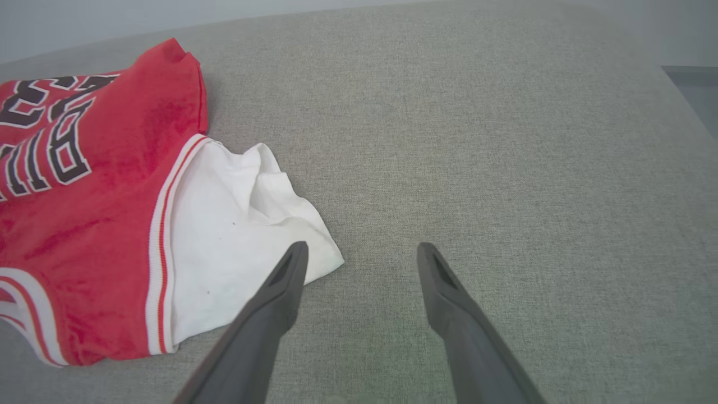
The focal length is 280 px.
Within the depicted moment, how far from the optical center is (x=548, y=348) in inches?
6.10

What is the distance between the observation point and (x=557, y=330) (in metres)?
0.16

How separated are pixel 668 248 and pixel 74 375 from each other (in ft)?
1.32

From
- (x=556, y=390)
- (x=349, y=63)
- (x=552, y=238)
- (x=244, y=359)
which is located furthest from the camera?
(x=349, y=63)

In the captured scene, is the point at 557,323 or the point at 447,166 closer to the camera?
the point at 557,323

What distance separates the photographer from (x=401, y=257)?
7.16 inches

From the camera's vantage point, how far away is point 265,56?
29.2 centimetres

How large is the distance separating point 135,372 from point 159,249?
0.08 meters

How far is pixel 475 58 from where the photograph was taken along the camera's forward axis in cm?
26.8

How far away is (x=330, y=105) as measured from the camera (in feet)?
0.80

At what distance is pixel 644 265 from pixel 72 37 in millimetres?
906

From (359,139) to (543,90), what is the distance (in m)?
0.17

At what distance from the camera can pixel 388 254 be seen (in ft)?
0.60

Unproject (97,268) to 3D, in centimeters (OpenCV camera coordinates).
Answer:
(-18.9, 4.9, 19.1)

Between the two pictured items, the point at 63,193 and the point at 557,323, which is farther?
the point at 63,193

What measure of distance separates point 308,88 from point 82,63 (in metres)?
0.36

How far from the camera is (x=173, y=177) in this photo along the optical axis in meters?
0.20

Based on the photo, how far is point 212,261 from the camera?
18.3 centimetres

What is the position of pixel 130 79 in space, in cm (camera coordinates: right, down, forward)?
(-17.6, -9.4, 20.5)

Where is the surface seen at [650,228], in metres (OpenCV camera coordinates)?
(0.197, 0.019, 0.179)

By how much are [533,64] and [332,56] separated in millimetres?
197

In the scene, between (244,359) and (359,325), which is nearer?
(244,359)

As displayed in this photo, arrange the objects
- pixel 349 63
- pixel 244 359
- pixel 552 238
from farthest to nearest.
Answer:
pixel 349 63, pixel 552 238, pixel 244 359
